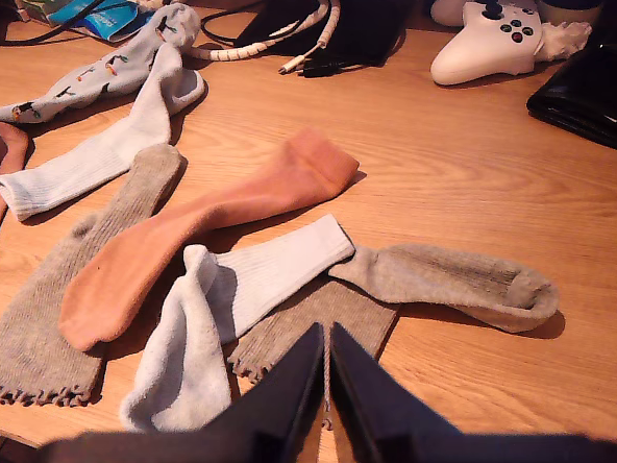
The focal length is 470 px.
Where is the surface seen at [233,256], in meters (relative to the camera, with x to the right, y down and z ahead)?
(-0.055, 0.018, 0.348)

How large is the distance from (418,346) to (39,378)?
24.1 cm

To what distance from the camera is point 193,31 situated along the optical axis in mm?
504

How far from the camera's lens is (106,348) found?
314mm

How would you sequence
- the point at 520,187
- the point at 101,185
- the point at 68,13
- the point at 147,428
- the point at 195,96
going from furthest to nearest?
the point at 68,13, the point at 195,96, the point at 101,185, the point at 520,187, the point at 147,428

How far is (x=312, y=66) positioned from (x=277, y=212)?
0.213 metres

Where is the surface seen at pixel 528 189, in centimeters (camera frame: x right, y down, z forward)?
(17.5, -3.3, 37.2)

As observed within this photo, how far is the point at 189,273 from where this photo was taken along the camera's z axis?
303 mm

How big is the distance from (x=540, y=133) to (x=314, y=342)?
379 mm

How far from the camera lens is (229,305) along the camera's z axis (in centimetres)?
31.5

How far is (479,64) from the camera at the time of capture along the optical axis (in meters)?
0.450

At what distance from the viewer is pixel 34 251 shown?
1.242 feet

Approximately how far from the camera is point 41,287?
35.3 centimetres

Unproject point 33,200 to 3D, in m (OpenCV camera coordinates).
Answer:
(-0.226, -0.025, 0.396)

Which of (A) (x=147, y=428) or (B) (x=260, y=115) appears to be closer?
(A) (x=147, y=428)

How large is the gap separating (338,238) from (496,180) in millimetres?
145

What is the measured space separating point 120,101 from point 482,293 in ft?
1.369

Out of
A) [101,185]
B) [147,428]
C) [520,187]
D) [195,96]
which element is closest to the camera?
[147,428]

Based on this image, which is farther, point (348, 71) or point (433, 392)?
point (348, 71)

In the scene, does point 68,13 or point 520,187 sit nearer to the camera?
point 520,187

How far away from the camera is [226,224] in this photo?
0.358 m

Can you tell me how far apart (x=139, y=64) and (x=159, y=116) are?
8.8 centimetres

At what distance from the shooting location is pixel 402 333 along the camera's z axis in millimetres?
300
